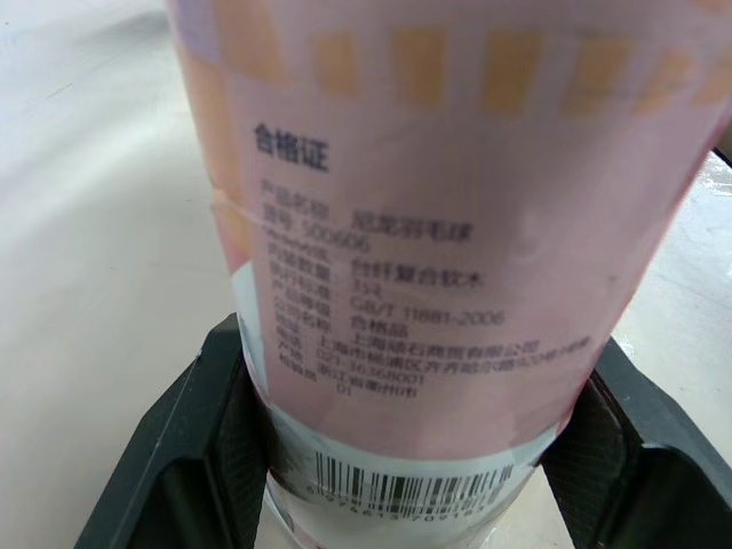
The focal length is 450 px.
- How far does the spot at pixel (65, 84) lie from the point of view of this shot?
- Somewhere near 0.271 m.
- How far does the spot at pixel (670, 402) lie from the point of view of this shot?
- Somewhere near 0.062 m.
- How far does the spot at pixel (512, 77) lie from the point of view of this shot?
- Somewhere near 0.039 m.
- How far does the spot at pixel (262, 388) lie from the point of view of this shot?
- Somewhere near 0.062 m.
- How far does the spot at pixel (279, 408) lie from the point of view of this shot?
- Somewhere near 0.061 m.
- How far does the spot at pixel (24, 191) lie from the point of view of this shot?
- Somewhere near 0.186 m.
